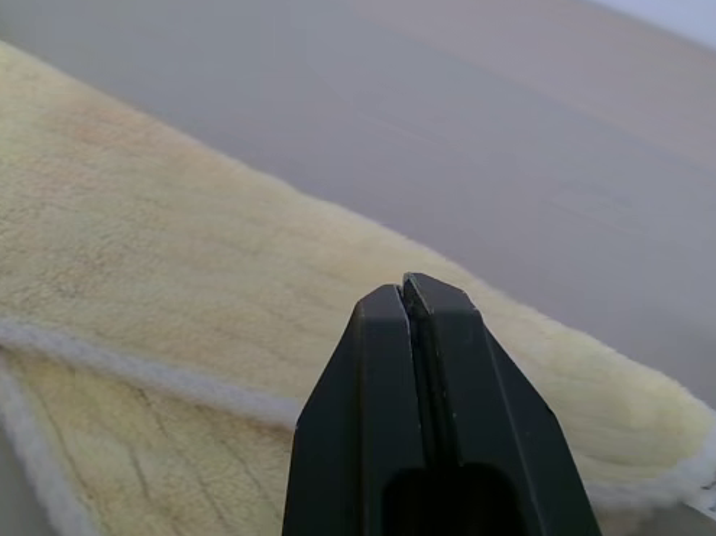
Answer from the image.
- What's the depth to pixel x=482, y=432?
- about 6.0 centimetres
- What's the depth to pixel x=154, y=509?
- about 12.8 centimetres
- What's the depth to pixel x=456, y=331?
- about 7.3 centimetres
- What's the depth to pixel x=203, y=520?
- about 12.7 centimetres
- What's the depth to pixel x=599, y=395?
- about 14.9 centimetres
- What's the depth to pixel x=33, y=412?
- about 14.3 centimetres
